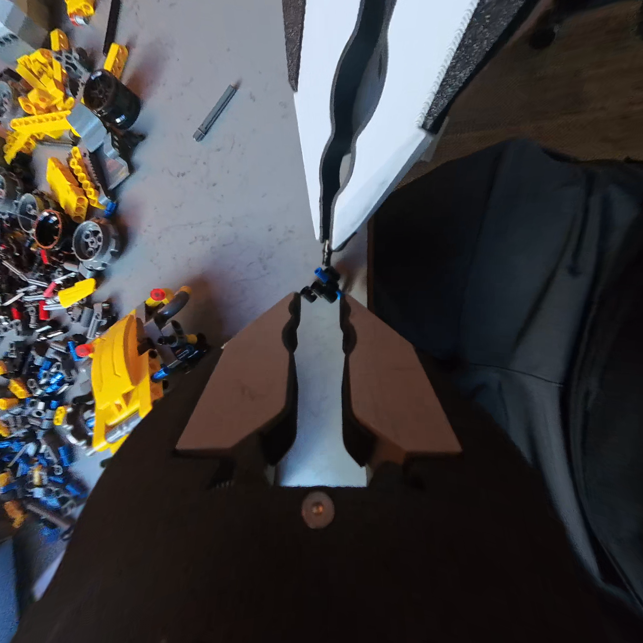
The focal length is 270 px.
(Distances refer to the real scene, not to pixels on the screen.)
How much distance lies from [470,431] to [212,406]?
68 mm

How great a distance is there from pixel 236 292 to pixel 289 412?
12.8 cm

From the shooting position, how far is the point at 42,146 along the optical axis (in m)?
0.24

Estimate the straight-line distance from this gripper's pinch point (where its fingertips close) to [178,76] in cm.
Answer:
20.4

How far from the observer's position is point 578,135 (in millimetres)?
690

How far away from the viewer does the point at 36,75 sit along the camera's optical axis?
23.6 cm

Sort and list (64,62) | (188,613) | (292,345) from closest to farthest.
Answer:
(188,613) < (292,345) < (64,62)

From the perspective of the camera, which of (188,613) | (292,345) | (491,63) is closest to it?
(188,613)

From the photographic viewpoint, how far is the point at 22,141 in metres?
0.23

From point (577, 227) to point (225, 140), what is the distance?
0.27 metres

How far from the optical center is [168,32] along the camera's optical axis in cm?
20.4

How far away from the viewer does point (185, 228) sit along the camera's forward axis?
0.20 m

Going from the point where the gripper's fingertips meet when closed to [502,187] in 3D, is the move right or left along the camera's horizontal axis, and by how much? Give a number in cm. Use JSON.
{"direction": "right", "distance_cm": 15.7}

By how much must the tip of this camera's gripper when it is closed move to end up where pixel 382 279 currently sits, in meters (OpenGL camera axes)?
(0.067, 0.030, -0.141)

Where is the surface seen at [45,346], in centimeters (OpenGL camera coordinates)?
(-23.1, -2.1, -22.6)

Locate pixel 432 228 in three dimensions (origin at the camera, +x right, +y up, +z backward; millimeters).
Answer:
(108, 90, -263)

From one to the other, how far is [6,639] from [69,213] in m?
0.33

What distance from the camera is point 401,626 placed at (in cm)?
3.8

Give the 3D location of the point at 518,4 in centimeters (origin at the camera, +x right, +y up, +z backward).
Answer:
(5.3, 8.5, -7.2)

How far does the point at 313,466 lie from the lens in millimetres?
164

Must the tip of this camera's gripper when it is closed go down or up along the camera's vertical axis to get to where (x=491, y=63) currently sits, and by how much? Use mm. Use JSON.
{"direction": "up", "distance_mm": 698}

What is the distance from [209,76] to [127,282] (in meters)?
0.16

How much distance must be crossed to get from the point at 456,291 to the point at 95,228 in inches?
12.05

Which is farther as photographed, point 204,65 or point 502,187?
point 502,187

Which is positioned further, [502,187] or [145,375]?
[502,187]

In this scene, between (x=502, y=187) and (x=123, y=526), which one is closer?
(x=123, y=526)

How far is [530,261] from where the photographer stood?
0.22 meters
